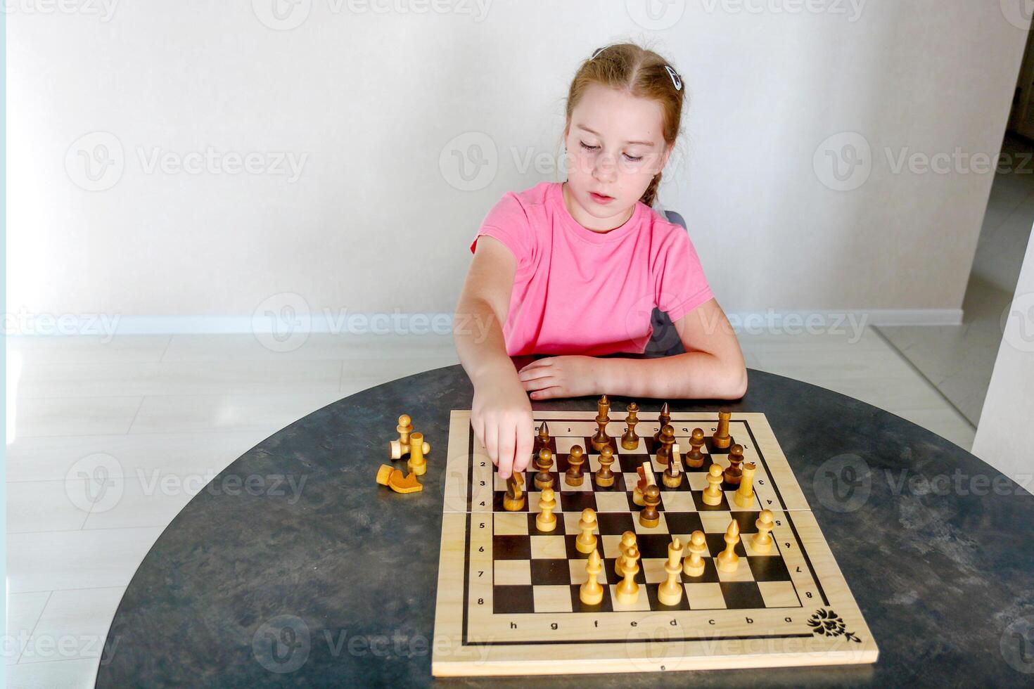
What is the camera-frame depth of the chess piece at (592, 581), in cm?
105.6
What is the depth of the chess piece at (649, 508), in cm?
119.9
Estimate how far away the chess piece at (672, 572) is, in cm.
106.7
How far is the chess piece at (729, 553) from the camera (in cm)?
112.6
